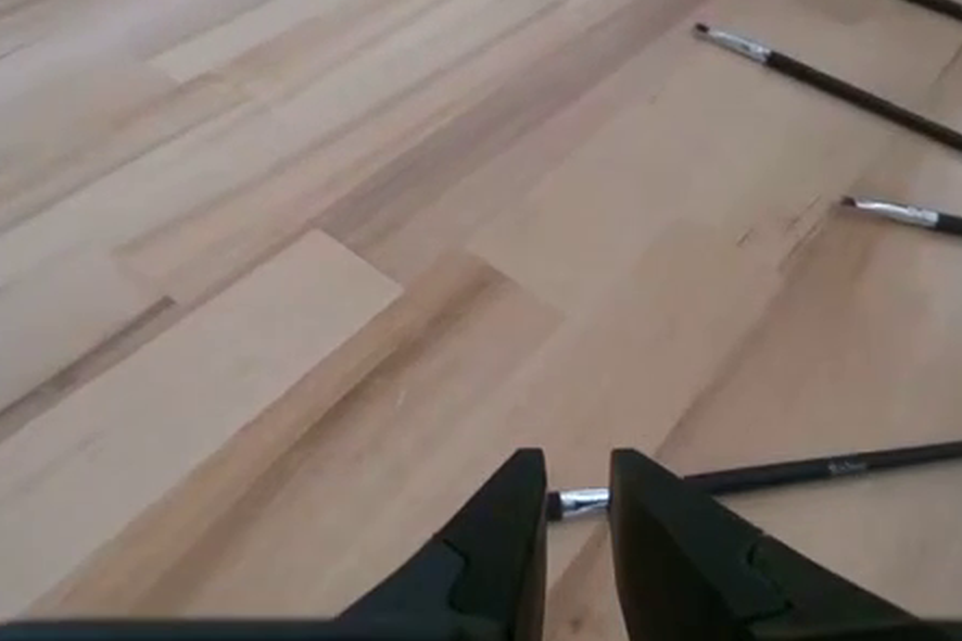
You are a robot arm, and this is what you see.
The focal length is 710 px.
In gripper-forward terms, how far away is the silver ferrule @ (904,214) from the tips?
0.170 m
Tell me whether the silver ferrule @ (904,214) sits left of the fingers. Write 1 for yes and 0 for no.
0
